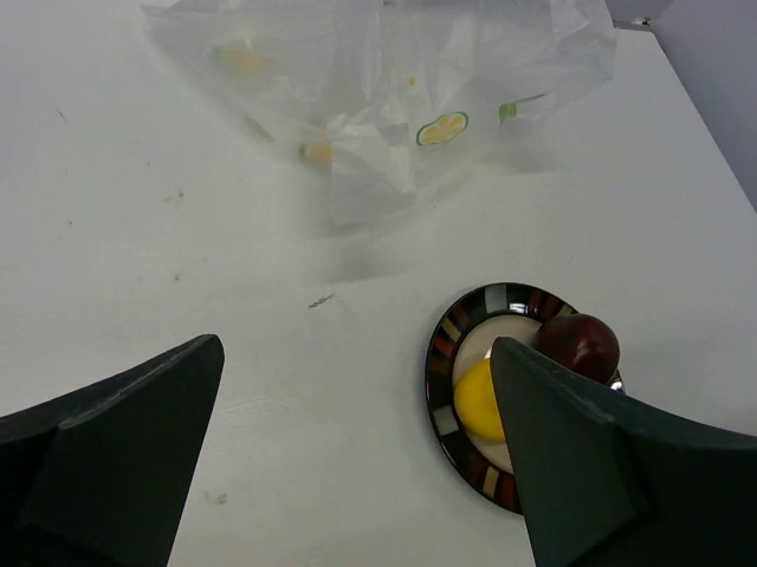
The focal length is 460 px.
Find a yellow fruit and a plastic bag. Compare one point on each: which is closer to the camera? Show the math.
Yellow fruit: at (477, 408), depth ≈ 40.2 cm
Plastic bag: at (385, 91), depth ≈ 56.7 cm
Depths: 40.2 < 56.7
Closer: yellow fruit
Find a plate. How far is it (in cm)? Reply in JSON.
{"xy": [498, 310], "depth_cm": 47.5}
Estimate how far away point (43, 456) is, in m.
0.07
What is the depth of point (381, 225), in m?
0.49
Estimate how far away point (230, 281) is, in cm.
42.6
